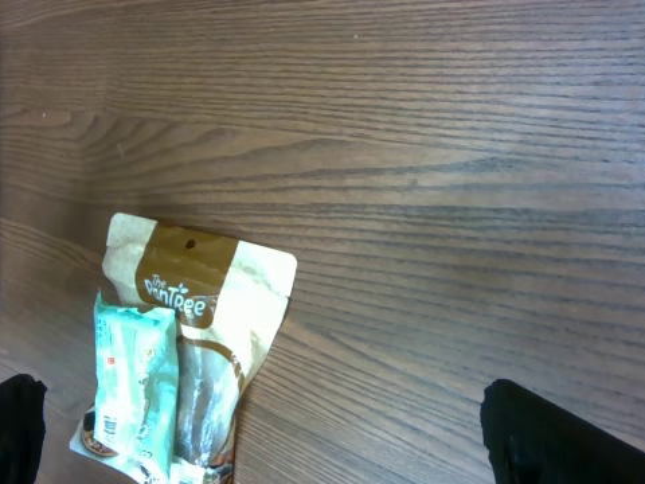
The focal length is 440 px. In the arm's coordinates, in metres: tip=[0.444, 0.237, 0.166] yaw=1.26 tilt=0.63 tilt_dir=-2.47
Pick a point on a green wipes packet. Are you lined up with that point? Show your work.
Green wipes packet: at (124, 436)
Spot straight below the gripper: (436, 277)
Error right in the image ≈ -0.206 m
Error up in the image ≈ -0.131 m
Image right, in the arm's axes = (cos(yaw), sin(yaw)) = (cos(1.26), sin(1.26)) = (0.306, 0.952)
Image up, in the arm's axes = (-sin(yaw), cos(yaw)) = (-0.952, 0.306)
Move = error right × image right + error up × image up = -0.206 × (0.306, 0.952) + (-0.131) × (-0.952, 0.306) = (0.062, -0.236) m
Target = tip + move = (0.444, 0.237) + (0.062, -0.236) = (0.506, 0.001) m
Length of the move = √(0.062² + (-0.236)²) = 0.244 m
Lined up (within 0.02 m)? 0.244 ≥ 0.02, so no
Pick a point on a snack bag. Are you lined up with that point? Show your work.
Snack bag: at (204, 274)
Spot straight below the gripper: (436, 277)
Error right in the image ≈ -0.145 m
Error up in the image ≈ -0.009 m
Image right, in the arm's axes = (cos(yaw), sin(yaw)) = (cos(1.26), sin(1.26)) = (0.306, 0.952)
Image up, in the arm's axes = (-sin(yaw), cos(yaw)) = (-0.952, 0.306)
Move = error right × image right + error up × image up = -0.145 × (0.306, 0.952) + (-0.009) × (-0.952, 0.306) = (-0.036, -0.141) m
Target = tip + move = (0.444, 0.237) + (-0.036, -0.141) = (0.408, 0.096) m
Length of the move = √((-0.036)² + (-0.141)²) = 0.146 m
Lined up (within 0.02 m)? 0.146 ≥ 0.02, so no
